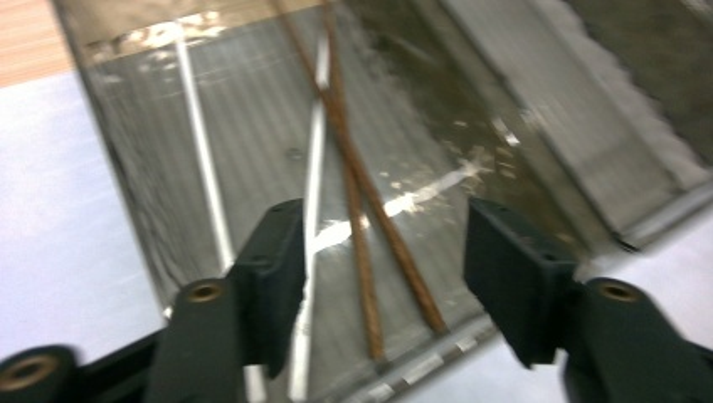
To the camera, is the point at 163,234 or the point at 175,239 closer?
the point at 163,234

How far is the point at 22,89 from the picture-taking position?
0.723 ft

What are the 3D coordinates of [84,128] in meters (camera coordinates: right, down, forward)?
(-0.162, -0.044, 0.216)

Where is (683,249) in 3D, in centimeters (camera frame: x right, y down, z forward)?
(22.0, 3.2, 24.4)

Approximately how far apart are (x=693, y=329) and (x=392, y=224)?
0.199m

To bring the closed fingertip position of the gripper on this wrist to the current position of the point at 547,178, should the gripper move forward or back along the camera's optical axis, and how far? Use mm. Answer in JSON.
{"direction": "forward", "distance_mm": 55}

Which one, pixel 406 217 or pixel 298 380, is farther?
pixel 406 217

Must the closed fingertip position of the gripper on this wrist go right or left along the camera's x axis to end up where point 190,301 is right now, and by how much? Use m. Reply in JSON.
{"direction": "left", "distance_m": 0.039}

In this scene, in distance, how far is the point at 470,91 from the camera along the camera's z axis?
0.669ft

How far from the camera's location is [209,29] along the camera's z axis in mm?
250

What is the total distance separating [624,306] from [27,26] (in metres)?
0.362

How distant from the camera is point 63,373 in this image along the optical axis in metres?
0.051

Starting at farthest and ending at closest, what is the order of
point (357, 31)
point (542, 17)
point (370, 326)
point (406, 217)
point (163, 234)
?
1. point (542, 17)
2. point (357, 31)
3. point (406, 217)
4. point (370, 326)
5. point (163, 234)

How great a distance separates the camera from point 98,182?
205 millimetres

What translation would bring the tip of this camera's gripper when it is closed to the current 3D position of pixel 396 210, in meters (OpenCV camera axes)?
(0.014, -0.002, 0.108)

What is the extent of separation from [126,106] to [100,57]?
0.039 m

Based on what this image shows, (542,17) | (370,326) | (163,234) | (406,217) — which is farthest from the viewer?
(542,17)

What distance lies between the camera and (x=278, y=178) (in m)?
0.218

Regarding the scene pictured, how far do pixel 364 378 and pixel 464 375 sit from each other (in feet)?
0.182

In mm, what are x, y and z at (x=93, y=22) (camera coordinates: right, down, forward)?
(-161, -110, 221)

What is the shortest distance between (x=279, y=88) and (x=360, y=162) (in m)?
0.074

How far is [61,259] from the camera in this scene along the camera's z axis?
18.9cm

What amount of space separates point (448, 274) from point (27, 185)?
0.792 feet

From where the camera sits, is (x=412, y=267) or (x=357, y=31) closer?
(x=412, y=267)

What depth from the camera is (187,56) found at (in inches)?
9.43

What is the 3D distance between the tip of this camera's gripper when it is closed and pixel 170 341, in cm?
7.0

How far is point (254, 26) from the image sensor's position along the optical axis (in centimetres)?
25.6
